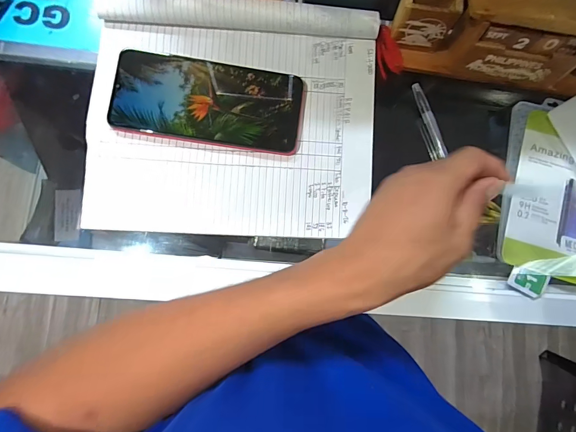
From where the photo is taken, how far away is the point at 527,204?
31.4cm

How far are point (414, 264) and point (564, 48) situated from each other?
0.866 ft

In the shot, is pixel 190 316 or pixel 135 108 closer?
pixel 190 316

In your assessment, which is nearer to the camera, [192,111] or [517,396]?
[192,111]

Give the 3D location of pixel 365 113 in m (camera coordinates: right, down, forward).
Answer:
(0.074, -0.097, 0.312)

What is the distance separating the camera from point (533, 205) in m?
0.31

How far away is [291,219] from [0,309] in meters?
1.46

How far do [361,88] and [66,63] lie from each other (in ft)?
0.90

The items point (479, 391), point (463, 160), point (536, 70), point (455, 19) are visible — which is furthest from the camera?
point (479, 391)

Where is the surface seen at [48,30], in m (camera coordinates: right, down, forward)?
(-0.215, -0.169, 0.326)

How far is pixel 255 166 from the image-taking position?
12.28 inches

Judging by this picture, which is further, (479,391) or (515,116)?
(479,391)

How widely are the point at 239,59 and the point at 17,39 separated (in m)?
0.19

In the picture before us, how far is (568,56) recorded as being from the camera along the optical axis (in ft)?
0.95

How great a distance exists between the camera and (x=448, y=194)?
222 mm

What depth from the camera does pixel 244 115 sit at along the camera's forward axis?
304 mm

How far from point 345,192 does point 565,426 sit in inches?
64.99

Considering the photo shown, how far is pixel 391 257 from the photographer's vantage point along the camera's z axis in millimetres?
220

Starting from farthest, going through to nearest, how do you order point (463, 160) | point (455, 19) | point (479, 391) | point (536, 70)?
point (479, 391) > point (536, 70) > point (455, 19) > point (463, 160)

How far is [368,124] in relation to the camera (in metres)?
0.31

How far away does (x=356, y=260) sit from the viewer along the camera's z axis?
22.9 cm

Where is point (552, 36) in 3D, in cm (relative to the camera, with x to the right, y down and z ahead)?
(23.4, -15.8, 27.1)

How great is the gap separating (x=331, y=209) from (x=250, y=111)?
0.372ft
